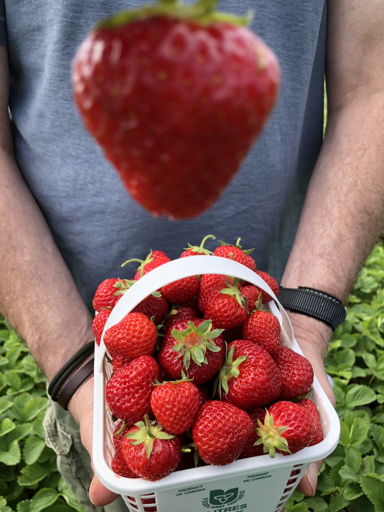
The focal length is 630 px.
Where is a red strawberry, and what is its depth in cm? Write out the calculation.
Location: (248, 376)
Endpoints: (237, 339), (257, 406)
Size in pixels = √((257 − 237)² + (406 − 339)²) = 70 px
True size ≈ 4.9 cm
Depth = focal length × true size ÷ size in pixels = 630 × 4.9 ÷ 70 = 44.1 cm
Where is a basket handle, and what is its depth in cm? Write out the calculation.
Location: (181, 272)
Endpoints: (117, 303), (261, 278)
Size in pixels = √((261 − 117)² + (303 − 278)²) = 146 px
True size ≈ 10.3 cm
Depth = focal length × true size ÷ size in pixels = 630 × 10.3 ÷ 146 = 44.4 cm
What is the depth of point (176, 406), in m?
0.42
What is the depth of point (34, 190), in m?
0.59
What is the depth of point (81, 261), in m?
0.61
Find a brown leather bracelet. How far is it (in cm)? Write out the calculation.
Location: (74, 383)
Endpoints: (59, 404), (94, 358)
Size in pixels = √((94 − 59)² + (404 − 358)²) = 58 px
True size ≈ 4.8 cm
Depth = focal length × true size ÷ size in pixels = 630 × 4.8 ÷ 58 = 52.1 cm
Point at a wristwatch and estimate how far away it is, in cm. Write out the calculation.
Location: (313, 304)
Endpoints: (278, 292), (345, 315)
Size in pixels = √((345 − 278)² + (315 − 292)²) = 71 px
True size ≈ 6.4 cm
Depth = focal length × true size ÷ size in pixels = 630 × 6.4 ÷ 71 = 56.8 cm
